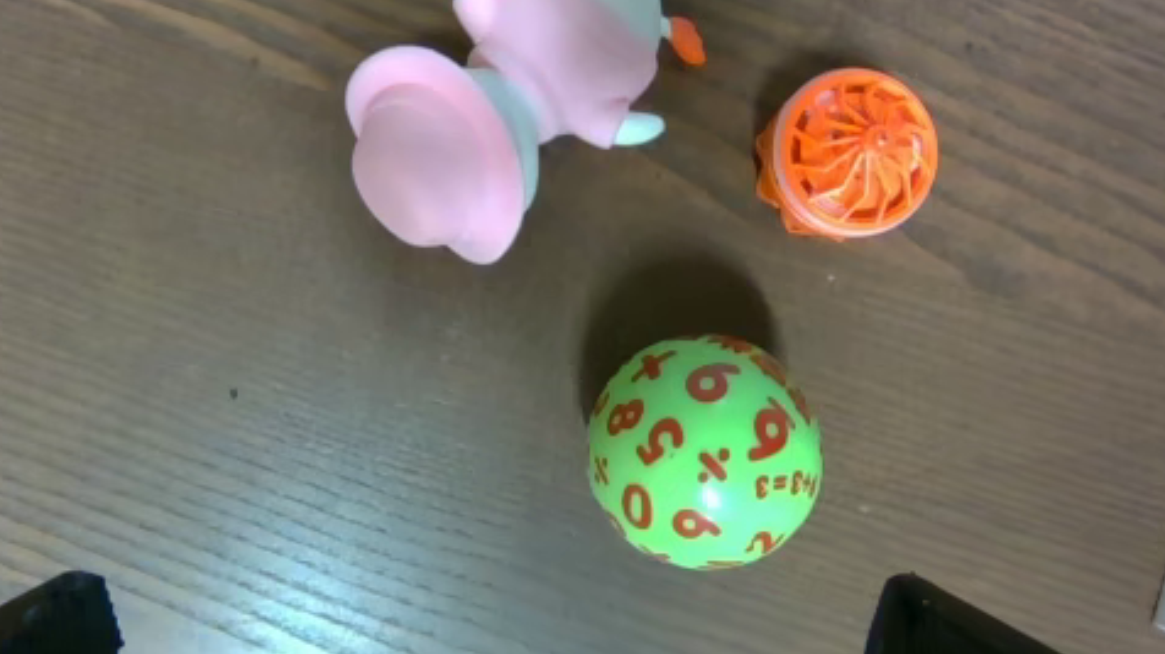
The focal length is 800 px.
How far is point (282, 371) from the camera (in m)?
0.260
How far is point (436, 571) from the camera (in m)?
0.263
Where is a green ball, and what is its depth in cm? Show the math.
Location: (703, 432)
Opposite edges: (591, 451), (821, 451)
Span in pixels = 821 - 591 = 230 px
True span ≈ 6.1 cm
Depth = focal length × true span / span in pixels = 800 × 6.1 / 230 = 21.2 cm
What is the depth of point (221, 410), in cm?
25.9
